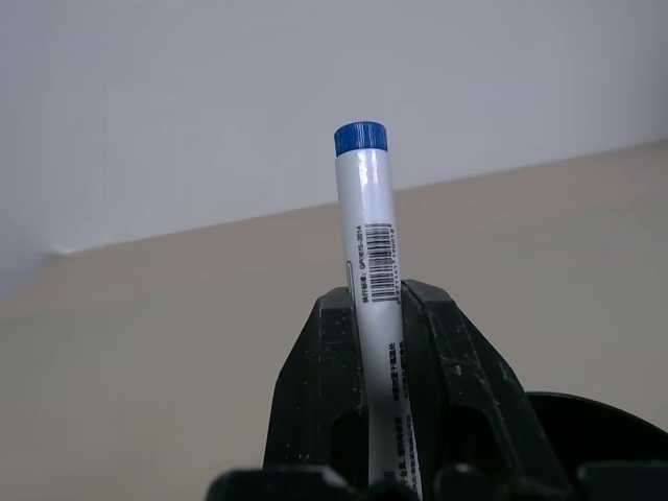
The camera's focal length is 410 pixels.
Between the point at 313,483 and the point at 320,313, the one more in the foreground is the point at 313,483.
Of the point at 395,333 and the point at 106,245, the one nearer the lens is the point at 395,333.
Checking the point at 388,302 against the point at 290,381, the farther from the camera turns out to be the point at 388,302.
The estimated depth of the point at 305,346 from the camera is 7 centimeters.
